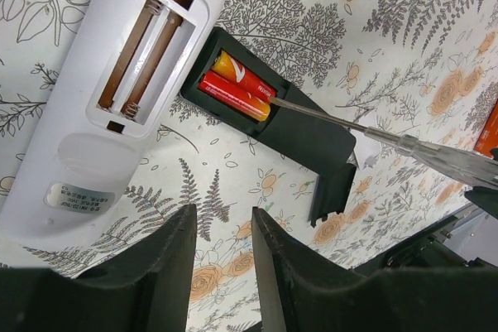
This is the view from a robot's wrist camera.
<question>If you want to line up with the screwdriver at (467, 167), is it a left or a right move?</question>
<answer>My answer: right.</answer>
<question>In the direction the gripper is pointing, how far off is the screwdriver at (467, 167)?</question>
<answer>7 mm.</answer>
